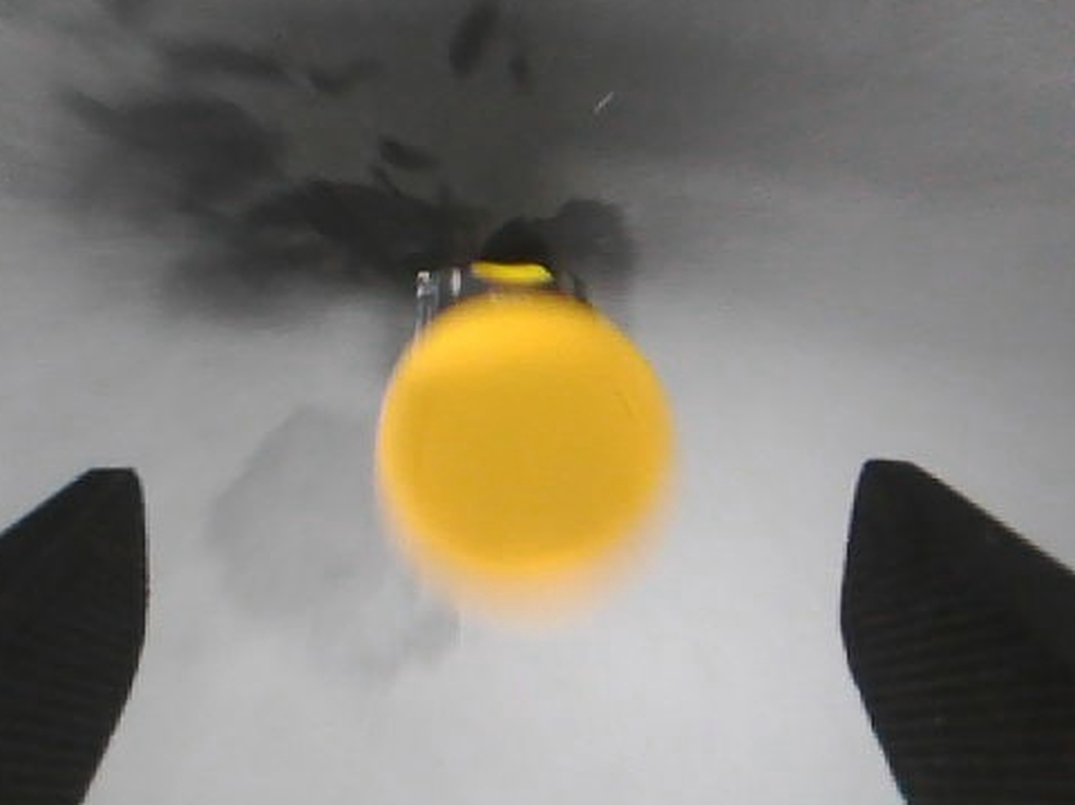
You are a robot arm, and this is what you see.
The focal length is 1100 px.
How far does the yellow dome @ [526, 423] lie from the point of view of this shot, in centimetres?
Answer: about 13.0cm
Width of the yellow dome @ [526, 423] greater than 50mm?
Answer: no
